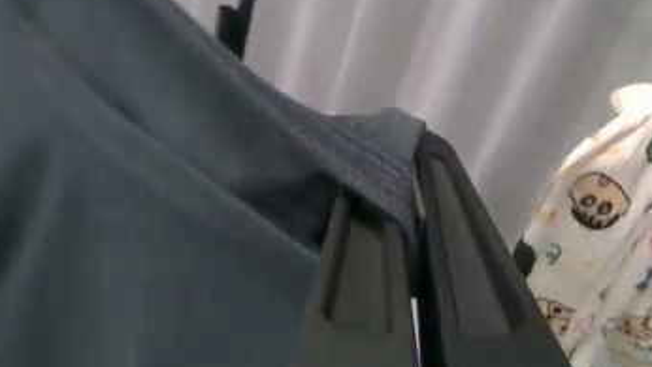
| the surface at <487, 115> distance from viewpoint | 1270 mm |
| the surface at <630, 51> to the surface at <570, 95> dist | 134 mm |
| range to the surface at <534, 170> | 1222 mm |
| estimated 3D distance, the surface at <534, 170> to the surface at <513, 70> | 206 mm |
